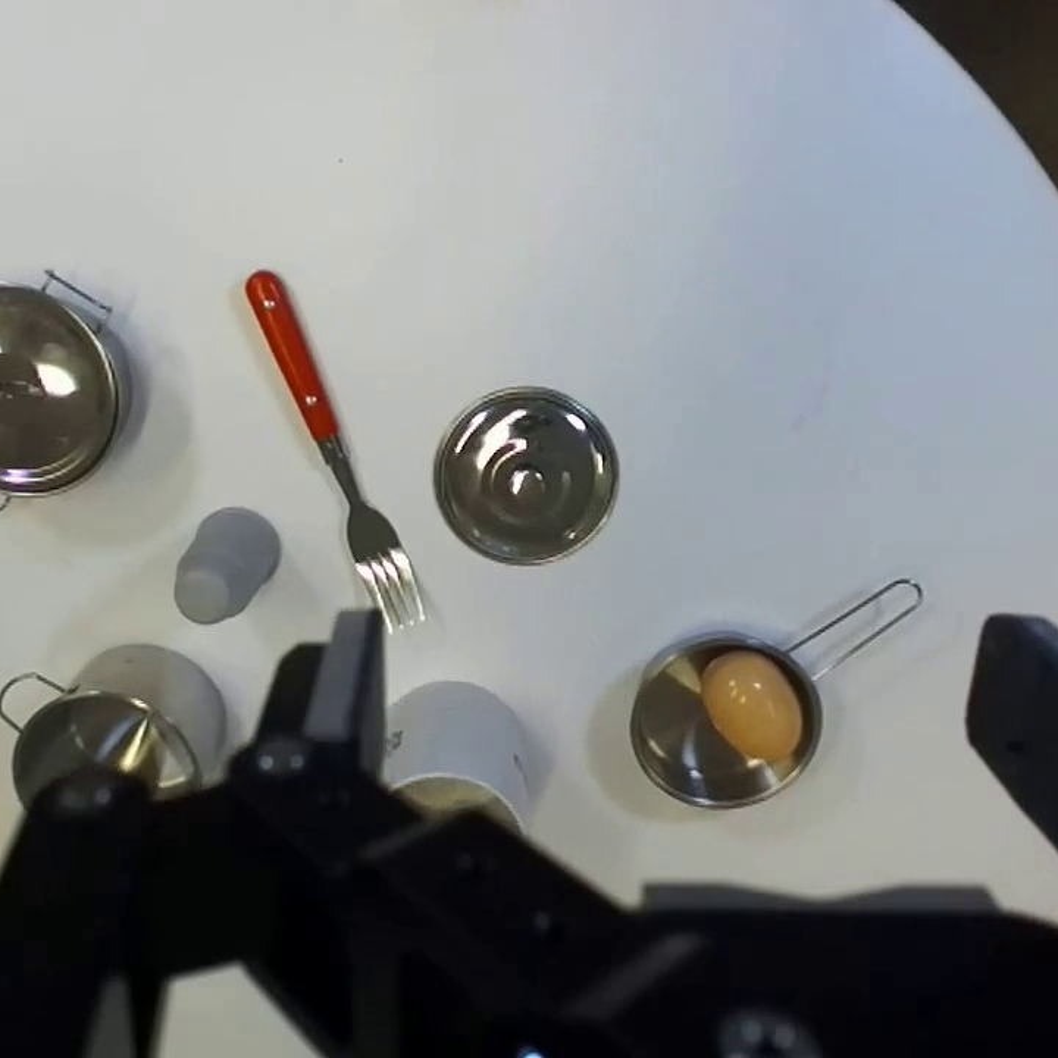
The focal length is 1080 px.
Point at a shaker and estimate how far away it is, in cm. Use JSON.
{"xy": [225, 567], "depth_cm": 49.5}
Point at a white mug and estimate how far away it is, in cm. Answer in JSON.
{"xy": [453, 769], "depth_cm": 50.0}
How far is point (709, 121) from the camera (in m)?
0.491
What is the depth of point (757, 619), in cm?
56.2
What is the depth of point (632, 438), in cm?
53.6
